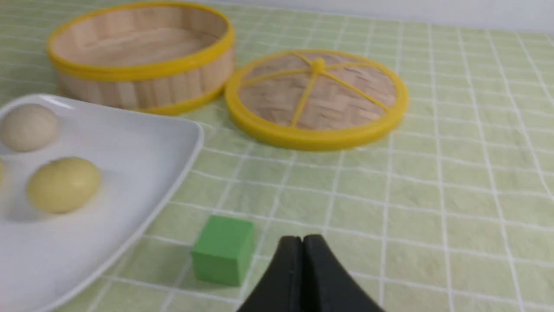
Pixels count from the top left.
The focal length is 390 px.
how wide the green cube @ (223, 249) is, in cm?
4.6 cm
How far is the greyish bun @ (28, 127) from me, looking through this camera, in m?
0.381 m
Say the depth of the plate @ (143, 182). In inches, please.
14.3 in
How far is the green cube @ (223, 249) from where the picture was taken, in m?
0.266 m
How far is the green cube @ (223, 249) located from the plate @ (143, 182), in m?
0.138 m
